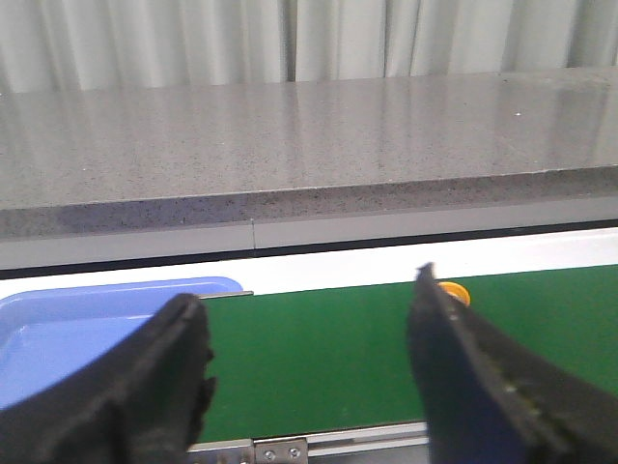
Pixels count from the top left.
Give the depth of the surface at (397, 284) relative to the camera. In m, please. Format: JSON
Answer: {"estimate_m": 0.448}
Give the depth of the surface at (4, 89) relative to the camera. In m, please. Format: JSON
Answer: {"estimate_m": 1.140}
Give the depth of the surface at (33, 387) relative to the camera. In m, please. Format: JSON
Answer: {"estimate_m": 0.438}
